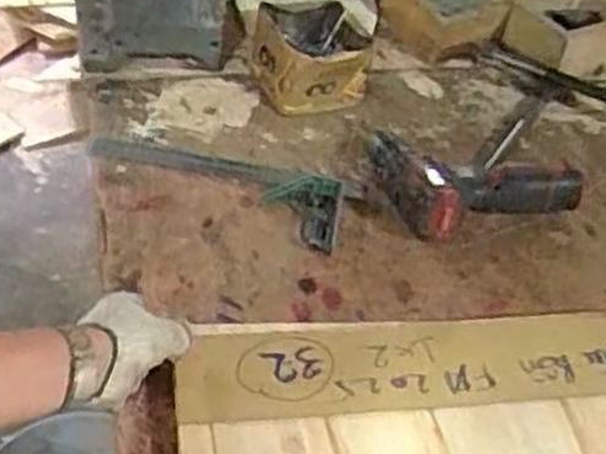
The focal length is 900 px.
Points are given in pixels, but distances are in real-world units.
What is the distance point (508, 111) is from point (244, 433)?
504 millimetres

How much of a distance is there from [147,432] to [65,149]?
1.253 m

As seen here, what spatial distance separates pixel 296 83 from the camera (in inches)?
38.48

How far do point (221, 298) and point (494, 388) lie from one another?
244mm

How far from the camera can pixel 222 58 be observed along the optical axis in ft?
3.435

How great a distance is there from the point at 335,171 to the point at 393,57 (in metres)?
0.229

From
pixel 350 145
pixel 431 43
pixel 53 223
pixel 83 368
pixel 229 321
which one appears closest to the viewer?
pixel 83 368

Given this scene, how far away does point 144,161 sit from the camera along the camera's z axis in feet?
2.989

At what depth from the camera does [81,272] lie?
5.576 feet

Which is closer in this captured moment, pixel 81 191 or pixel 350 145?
pixel 350 145

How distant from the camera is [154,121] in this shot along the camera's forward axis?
0.968m

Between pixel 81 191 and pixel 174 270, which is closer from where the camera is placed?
pixel 174 270

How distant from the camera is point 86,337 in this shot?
59.8 centimetres

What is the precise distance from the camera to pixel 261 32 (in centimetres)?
105.3

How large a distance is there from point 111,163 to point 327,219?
0.230 m

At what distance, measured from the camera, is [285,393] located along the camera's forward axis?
72.7cm

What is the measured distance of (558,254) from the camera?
2.885 ft

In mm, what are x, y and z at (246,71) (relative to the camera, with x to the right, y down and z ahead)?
(-65, -179, 1028)

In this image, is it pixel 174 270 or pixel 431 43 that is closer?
pixel 174 270

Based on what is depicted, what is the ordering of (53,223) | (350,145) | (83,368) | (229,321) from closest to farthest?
1. (83,368)
2. (229,321)
3. (350,145)
4. (53,223)

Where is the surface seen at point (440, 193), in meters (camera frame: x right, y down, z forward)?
(0.130, -0.032, 0.861)

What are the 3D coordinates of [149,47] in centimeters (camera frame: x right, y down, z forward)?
(-17.7, -20.8, 102.5)

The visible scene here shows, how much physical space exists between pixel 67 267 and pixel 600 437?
1.199m
